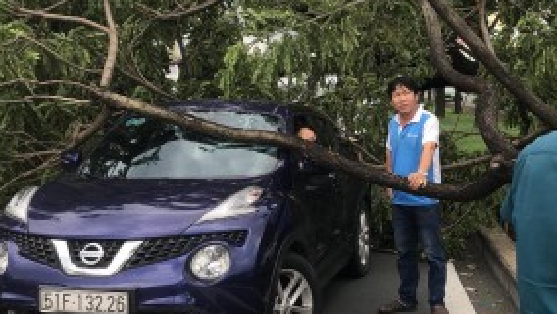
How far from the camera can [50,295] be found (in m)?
4.53

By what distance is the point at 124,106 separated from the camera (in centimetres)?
586

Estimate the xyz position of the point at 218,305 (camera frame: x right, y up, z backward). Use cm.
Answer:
(-32, -80, -452)

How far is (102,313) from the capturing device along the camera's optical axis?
444 cm

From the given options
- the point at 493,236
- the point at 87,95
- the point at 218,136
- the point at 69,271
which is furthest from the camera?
the point at 493,236

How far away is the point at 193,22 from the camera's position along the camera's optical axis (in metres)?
8.13

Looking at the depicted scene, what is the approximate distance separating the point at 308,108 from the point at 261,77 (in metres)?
1.00

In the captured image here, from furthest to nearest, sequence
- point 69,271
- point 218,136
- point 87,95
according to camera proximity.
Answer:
point 87,95 > point 218,136 > point 69,271

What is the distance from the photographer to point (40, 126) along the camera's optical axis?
22.6 ft

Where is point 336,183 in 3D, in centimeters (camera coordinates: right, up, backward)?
(46, -21, -651)

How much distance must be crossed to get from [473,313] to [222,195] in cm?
234

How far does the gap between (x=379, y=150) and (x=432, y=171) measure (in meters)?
2.05

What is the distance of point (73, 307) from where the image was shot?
14.7 ft

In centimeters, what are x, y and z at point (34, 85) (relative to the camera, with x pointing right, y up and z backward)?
(-182, 54, -640)

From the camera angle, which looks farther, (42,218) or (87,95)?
(87,95)

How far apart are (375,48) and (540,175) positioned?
559 centimetres

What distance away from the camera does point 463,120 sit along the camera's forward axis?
31.5 ft

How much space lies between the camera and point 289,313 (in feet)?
16.9

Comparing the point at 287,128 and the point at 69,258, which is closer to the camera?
the point at 69,258

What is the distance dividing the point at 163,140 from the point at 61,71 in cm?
120

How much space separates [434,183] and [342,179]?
4.21 ft

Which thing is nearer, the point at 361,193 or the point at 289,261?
the point at 289,261

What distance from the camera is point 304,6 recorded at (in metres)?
6.43
